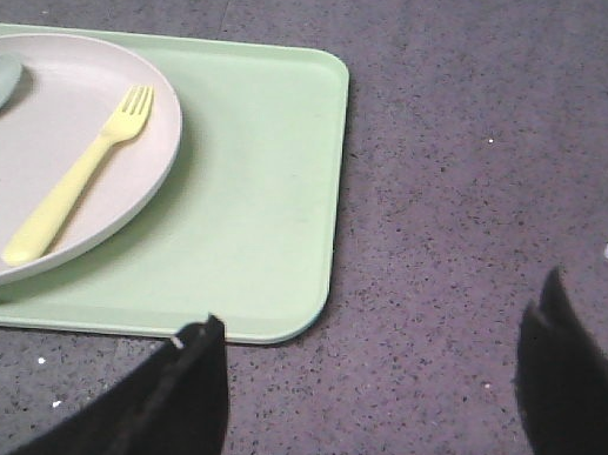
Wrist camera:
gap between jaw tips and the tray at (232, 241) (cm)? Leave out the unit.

25.3

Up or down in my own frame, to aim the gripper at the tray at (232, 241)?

down

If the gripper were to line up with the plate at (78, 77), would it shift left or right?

left

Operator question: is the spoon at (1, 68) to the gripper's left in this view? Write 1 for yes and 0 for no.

1

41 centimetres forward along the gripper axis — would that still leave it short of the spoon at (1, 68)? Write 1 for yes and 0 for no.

0

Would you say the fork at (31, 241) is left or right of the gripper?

left

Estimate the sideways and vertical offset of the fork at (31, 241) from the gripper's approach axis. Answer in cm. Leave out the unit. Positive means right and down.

-19.3, 7.0

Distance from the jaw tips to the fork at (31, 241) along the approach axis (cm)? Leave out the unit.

21.1

